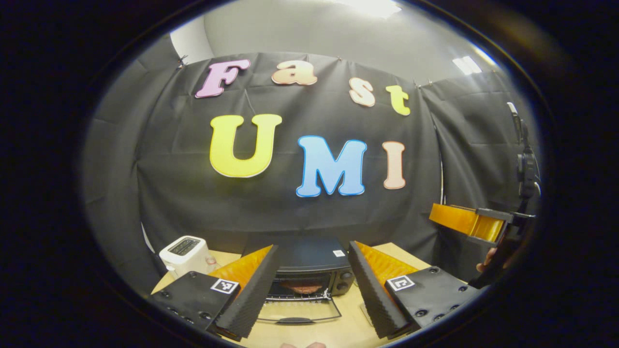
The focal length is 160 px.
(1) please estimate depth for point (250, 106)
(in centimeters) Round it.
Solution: 67 centimeters or so.
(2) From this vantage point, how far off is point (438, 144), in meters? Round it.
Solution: Depth: 0.89 meters.
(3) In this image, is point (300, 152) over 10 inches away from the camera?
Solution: Yes
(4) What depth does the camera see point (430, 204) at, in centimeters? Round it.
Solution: It's 87 centimeters away.
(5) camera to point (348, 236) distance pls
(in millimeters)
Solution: That's 773 millimeters.
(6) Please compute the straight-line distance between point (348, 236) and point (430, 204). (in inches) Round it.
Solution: Estimated: 28 inches.
